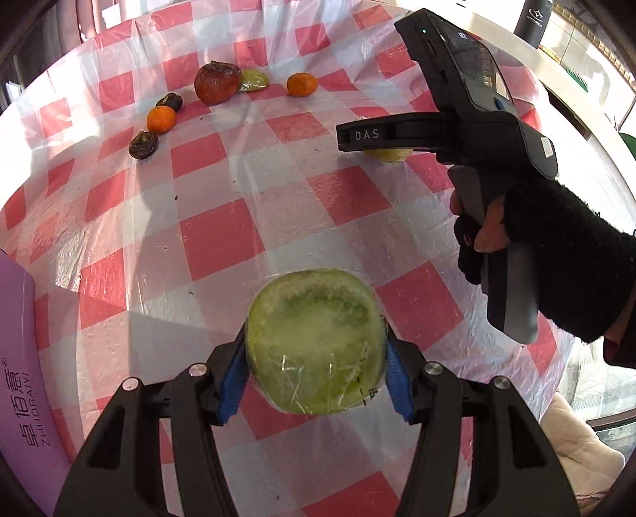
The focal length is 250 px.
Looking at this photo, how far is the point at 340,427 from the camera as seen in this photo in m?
0.12

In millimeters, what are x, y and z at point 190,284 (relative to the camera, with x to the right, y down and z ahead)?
(-87, 15, 153)

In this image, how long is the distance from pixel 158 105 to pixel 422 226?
14.10 inches

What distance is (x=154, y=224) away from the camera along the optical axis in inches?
6.70

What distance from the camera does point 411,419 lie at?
0.06 meters

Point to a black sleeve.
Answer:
[568,259]

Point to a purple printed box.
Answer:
(23, 378)

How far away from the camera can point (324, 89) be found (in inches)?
11.97

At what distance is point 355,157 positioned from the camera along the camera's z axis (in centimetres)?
22.9

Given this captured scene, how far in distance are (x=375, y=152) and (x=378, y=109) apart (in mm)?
136

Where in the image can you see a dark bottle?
[531,18]

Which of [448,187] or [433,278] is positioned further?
[448,187]

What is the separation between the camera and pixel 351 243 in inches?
7.14

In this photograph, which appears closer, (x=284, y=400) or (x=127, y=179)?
(x=284, y=400)

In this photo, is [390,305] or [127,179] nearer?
[390,305]

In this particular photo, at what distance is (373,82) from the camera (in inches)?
12.14

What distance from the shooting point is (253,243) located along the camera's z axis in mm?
172

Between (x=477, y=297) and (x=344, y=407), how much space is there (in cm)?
15.5

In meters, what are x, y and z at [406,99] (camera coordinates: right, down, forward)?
(0.141, -0.255, 0.304)

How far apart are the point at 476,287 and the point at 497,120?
0.483 feet
